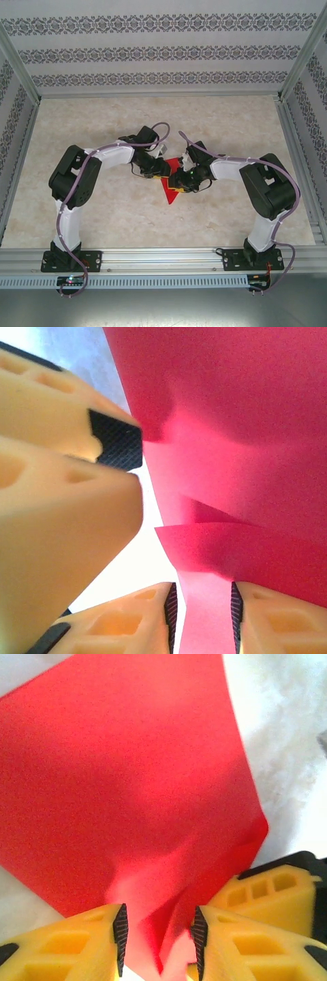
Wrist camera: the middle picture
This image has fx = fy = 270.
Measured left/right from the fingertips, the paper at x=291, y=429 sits 0.8 inches right.
